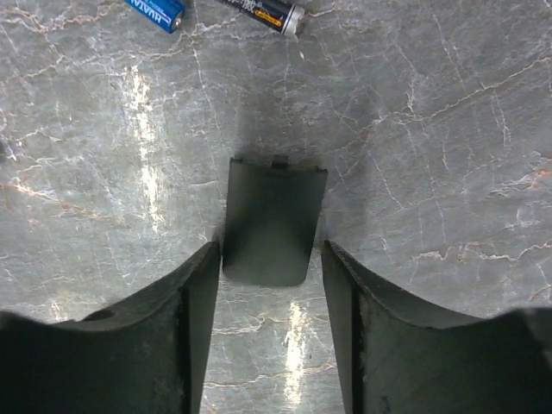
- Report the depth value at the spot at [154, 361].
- Around 6.5 centimeters
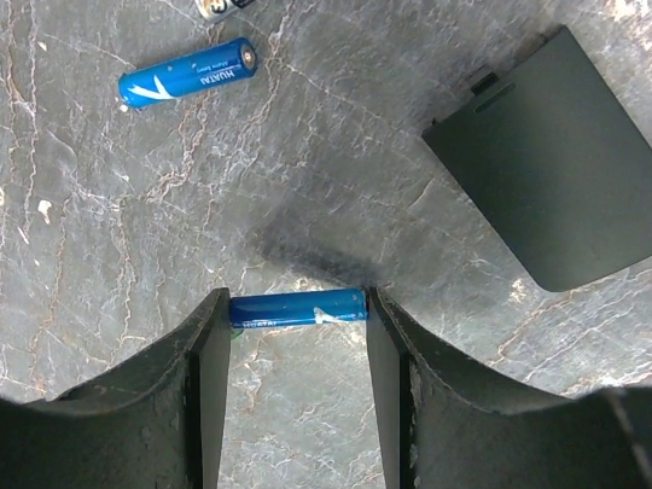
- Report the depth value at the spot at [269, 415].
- Around 19.6 centimeters
